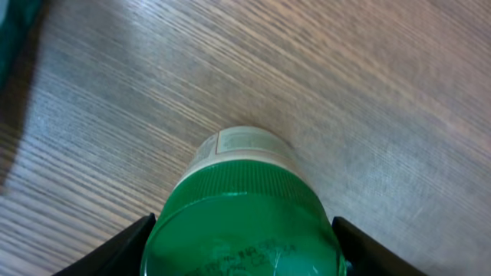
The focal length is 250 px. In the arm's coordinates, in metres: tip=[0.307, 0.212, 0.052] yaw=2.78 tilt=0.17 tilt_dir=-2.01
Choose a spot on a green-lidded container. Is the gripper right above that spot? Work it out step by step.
Green-lidded container: pixel (242, 225)
Where the gripper would land: (242, 166)
Error right in the picture ≈ 0.000 m
Error up in the picture ≈ 0.017 m, ignoring height (the point only appears below the landing spot because of the viewpoint)
Picture right, in the arm's axes = (cos(yaw), sin(yaw)) = (cos(2.78), sin(2.78)) = (-0.935, 0.354)
Picture up, in the arm's axes = (-sin(yaw), cos(yaw)) = (-0.354, -0.935)
Move = error right × picture right + error up × picture up = 0.000 × (-0.935, 0.354) + 0.017 × (-0.354, -0.935) = (-0.006, -0.016) m
Target = tip + move = (0.307, 0.212) + (-0.006, -0.016) = (0.301, 0.196) m
Length of the move = √((-0.006)² + (-0.016)²) = 0.017 m
Lined up (within 0.02 m)? 0.017 < 0.02, so yes
